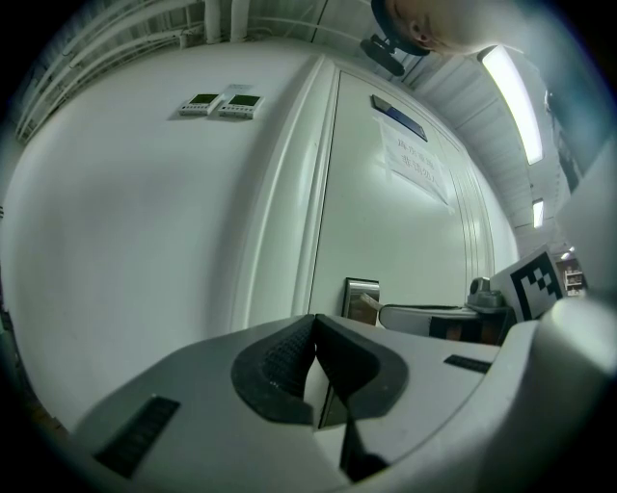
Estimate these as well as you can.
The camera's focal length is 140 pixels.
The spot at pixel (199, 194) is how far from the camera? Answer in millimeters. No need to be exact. 198mm
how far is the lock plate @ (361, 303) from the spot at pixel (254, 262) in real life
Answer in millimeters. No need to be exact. 185mm
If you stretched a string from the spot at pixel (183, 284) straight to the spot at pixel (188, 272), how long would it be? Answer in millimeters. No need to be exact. 19mm
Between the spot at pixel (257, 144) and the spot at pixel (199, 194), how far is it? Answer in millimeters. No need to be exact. 143mm
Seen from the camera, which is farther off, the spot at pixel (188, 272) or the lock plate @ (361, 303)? The lock plate @ (361, 303)
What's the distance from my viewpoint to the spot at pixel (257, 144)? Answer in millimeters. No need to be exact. 237mm
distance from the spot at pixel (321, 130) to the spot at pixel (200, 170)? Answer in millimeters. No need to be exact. 266mm
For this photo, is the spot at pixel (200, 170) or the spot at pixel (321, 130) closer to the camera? The spot at pixel (200, 170)
